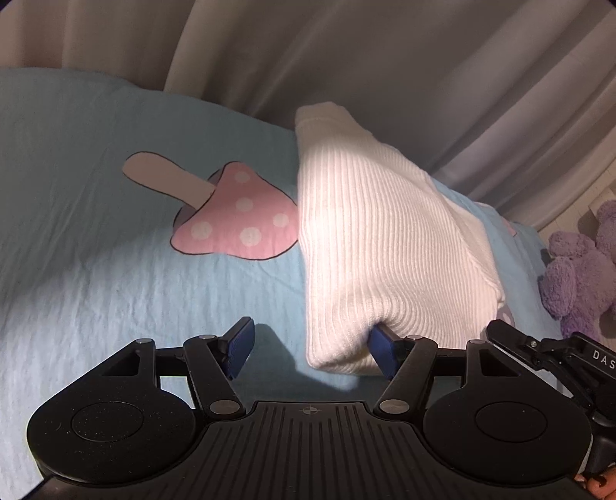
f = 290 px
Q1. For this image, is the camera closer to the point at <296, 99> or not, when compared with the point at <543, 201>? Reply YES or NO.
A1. YES

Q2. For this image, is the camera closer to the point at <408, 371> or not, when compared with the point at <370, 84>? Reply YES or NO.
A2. YES

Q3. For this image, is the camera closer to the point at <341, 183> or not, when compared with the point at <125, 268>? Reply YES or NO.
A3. NO

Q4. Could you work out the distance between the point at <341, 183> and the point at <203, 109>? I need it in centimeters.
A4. ~18.5 cm

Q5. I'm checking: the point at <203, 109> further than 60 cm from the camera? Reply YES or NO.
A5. NO

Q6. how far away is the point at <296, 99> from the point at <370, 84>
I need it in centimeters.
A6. ~11.3 cm

